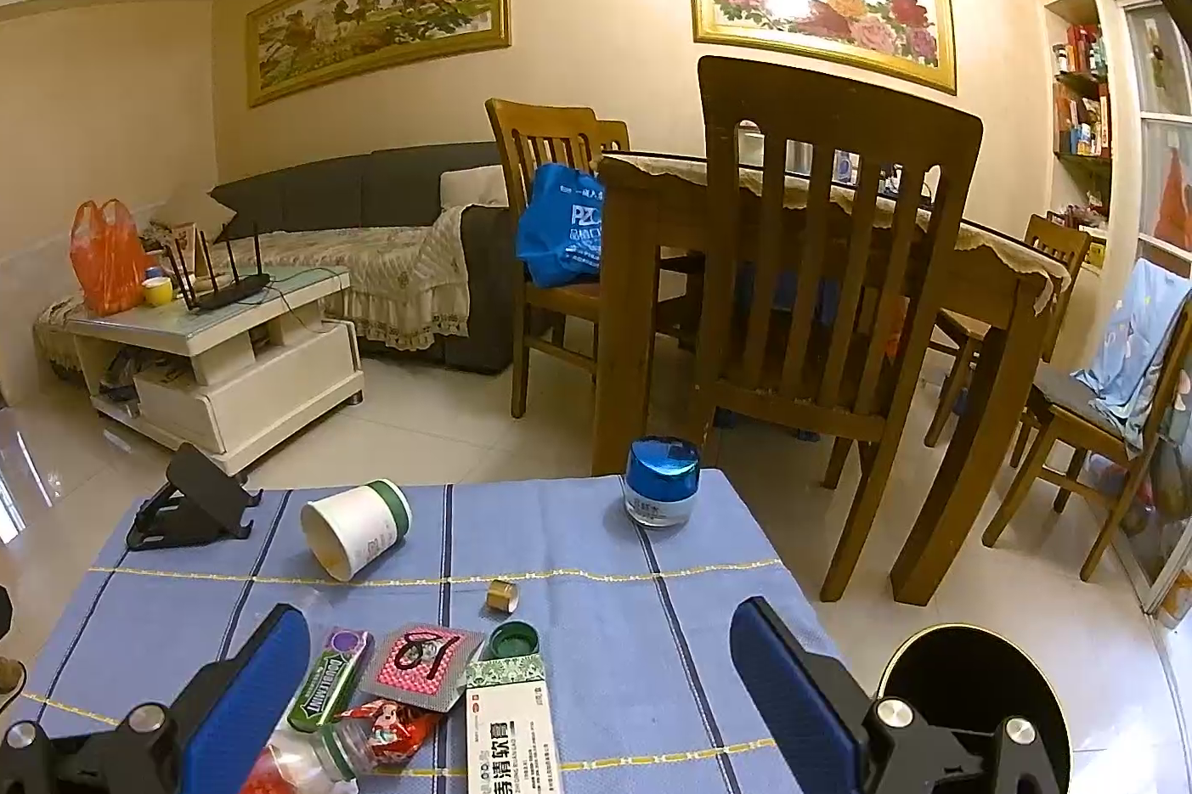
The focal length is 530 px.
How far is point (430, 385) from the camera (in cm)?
174.4
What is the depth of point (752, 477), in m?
1.266
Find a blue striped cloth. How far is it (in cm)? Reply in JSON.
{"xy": [597, 674], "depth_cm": 31.2}
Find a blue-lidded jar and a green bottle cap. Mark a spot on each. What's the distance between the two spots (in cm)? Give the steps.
Blue-lidded jar: at (661, 479), depth ≈ 41.1 cm
Green bottle cap: at (514, 639), depth ≈ 32.6 cm
Offset across the image ≈ 15.5 cm
Depth offset = 41.1 − 32.6 = 8.5 cm
Distance = √(offset across the image² + depth offset²) = √(15.5² + 8.5²) = 17.7 cm
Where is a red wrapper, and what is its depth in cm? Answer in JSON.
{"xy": [392, 729], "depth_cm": 24.9}
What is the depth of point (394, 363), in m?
1.916
